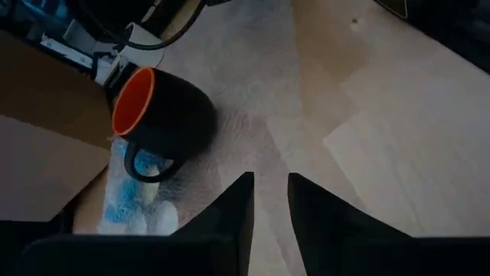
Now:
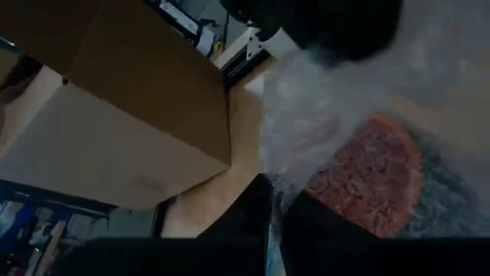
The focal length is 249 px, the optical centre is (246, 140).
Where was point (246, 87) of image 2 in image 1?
hidden
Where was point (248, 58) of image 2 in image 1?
[120, 70]
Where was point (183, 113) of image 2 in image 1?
[64, 116]
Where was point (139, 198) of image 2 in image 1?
[41, 205]
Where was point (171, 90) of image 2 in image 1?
[49, 99]
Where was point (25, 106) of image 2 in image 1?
out of view
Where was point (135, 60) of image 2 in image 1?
[7, 78]
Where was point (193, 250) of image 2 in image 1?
on the gripper
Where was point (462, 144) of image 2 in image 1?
[220, 84]
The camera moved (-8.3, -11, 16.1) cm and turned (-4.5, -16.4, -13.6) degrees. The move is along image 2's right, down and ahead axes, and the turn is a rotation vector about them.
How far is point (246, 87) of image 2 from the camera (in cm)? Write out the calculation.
Same point in image 1: hidden, so can't triangulate
Depth by eye ≈ 51.8 cm
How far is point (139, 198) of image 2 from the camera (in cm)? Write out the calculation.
Same point in image 1: (41, 205)
Lens distortion: small
With the camera's turn undone = (41, 205) rotated by (4.5, 16.4, 13.6) degrees = (135, 142)
Parallax in y = 142 - 198 = -56 px
Pixels from centre = 142 - 140 = 2 px
Depth = (focal length × move down - pixels from centre × move ahead) / parallax = (249 × (-11) - 2 × 16.1) / (-56) = (-2739 - 32.2) / (-56) = -2771.2 / (-56) = 49.5 cm
